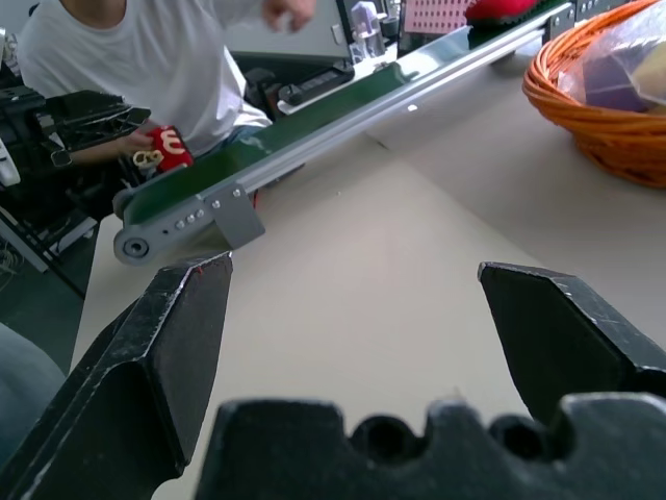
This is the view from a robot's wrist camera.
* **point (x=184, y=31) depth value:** 80 cm
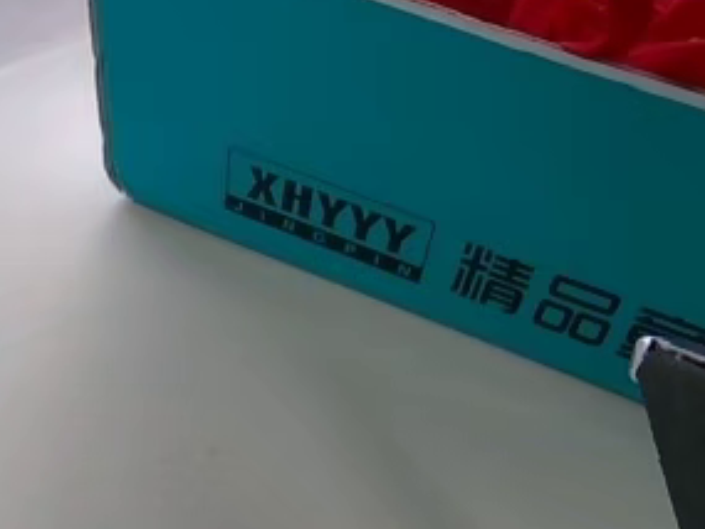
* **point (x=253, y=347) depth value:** 23 cm
